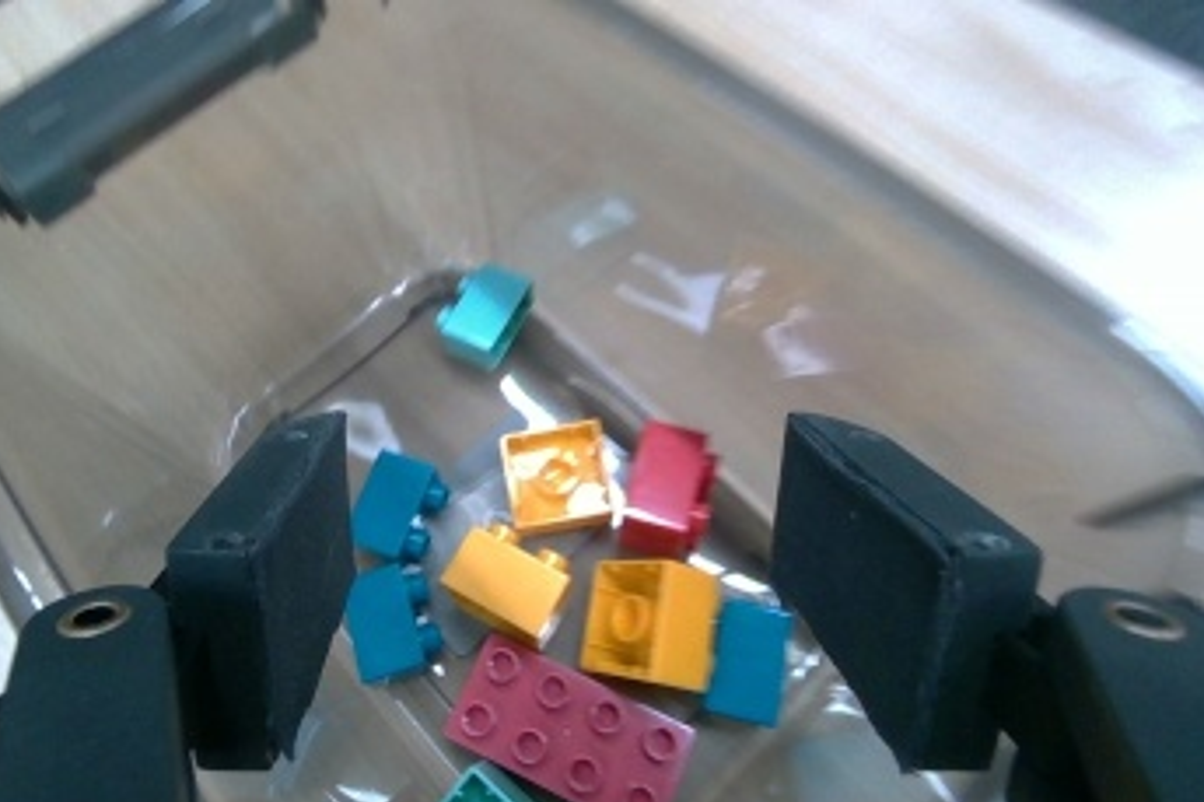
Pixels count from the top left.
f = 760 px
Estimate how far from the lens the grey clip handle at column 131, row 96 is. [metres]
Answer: 0.189 metres.
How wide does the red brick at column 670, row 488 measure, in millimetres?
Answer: 24 millimetres.
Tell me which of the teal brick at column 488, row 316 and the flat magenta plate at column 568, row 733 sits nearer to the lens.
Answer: The flat magenta plate.
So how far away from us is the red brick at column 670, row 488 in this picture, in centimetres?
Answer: 21.7 centimetres.
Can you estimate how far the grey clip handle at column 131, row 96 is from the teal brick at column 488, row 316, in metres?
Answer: 0.123 metres.
